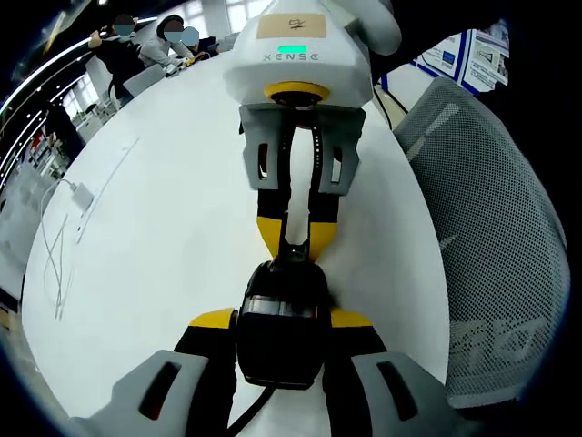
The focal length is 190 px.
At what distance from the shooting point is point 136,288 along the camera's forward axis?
167mm

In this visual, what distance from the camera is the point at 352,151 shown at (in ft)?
0.397

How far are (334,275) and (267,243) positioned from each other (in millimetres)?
70

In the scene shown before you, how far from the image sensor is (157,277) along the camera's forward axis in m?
0.175

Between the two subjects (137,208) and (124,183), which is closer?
(137,208)

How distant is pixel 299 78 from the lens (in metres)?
0.053

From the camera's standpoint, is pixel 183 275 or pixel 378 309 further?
pixel 183 275

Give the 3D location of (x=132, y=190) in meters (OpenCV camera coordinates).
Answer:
(-0.270, -0.054, 0.253)

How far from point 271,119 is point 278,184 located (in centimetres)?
4.8

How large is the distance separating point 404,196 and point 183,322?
296 mm

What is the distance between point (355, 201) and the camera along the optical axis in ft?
0.714

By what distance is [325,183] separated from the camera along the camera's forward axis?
5.28 inches

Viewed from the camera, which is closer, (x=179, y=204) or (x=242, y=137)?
(x=179, y=204)

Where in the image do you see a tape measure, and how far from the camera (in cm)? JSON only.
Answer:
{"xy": [283, 322], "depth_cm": 7.5}

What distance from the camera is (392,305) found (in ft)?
0.509

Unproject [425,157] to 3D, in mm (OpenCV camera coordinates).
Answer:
(230, -106, 247)

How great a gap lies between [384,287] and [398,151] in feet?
0.739

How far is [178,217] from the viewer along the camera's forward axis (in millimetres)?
216
